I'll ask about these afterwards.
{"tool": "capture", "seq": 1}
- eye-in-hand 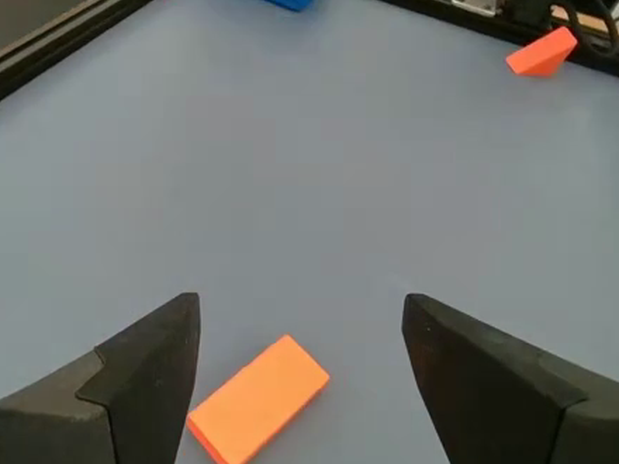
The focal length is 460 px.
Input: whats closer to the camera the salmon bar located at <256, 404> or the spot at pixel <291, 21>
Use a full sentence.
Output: Of the salmon bar located at <256, 404> and the spot at pixel <291, 21>, the camera is closer to the salmon bar located at <256, 404>.
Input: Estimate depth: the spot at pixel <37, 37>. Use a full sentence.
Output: The camera sees the spot at pixel <37, 37> at a depth of 327 millimetres.
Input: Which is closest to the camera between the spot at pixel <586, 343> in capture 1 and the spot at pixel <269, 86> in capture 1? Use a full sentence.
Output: Depth-wise, of the spot at pixel <586, 343> in capture 1 and the spot at pixel <269, 86> in capture 1, the nearer is the spot at pixel <586, 343> in capture 1.
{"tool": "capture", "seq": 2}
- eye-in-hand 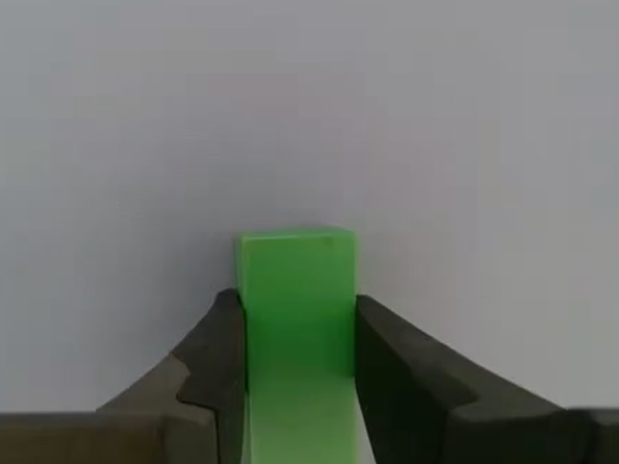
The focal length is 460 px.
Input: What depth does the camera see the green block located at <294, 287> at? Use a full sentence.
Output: Judging by eye, the green block located at <294, 287> is 91 millimetres from the camera.
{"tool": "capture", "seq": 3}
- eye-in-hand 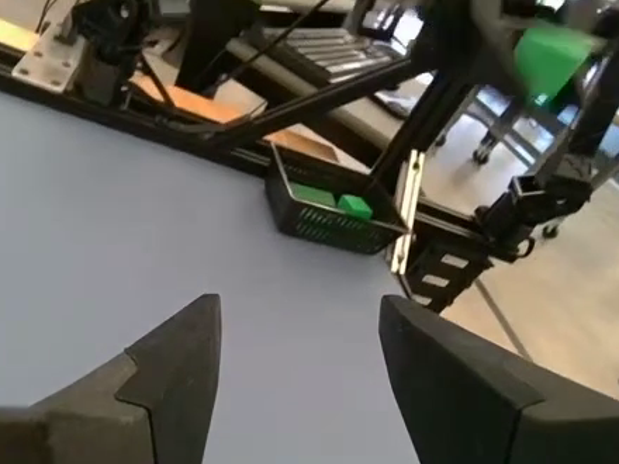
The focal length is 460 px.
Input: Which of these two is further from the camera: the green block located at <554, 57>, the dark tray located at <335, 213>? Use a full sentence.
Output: Between the green block located at <554, 57> and the dark tray located at <335, 213>, the object deeper in the scene is the dark tray.
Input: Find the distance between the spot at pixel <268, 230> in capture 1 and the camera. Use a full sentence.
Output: The camera sees the spot at pixel <268, 230> in capture 1 at a depth of 280 millimetres.
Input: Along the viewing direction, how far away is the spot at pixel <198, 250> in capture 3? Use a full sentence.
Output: The camera sees the spot at pixel <198, 250> in capture 3 at a depth of 395 millimetres.
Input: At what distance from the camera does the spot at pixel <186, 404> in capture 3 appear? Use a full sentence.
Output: From where the picture was taken, the spot at pixel <186, 404> in capture 3 is about 74 millimetres away.
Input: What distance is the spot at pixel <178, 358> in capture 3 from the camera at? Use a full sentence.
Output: The z-distance from the camera to the spot at pixel <178, 358> in capture 3 is 71 millimetres.
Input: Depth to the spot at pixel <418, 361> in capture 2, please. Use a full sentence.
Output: The spot at pixel <418, 361> in capture 2 has a depth from the camera of 73 millimetres.
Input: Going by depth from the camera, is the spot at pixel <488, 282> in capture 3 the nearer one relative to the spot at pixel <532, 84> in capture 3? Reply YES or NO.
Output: NO
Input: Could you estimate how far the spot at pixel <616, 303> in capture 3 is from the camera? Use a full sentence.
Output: Along the camera's viewing axis, the spot at pixel <616, 303> in capture 3 is 3057 millimetres out.
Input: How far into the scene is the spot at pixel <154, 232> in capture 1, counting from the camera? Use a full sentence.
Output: Relative to the camera, the spot at pixel <154, 232> in capture 1 sits at a depth of 257 millimetres.
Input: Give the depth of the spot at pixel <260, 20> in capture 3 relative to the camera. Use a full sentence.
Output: The z-distance from the camera to the spot at pixel <260, 20> in capture 3 is 707 millimetres.
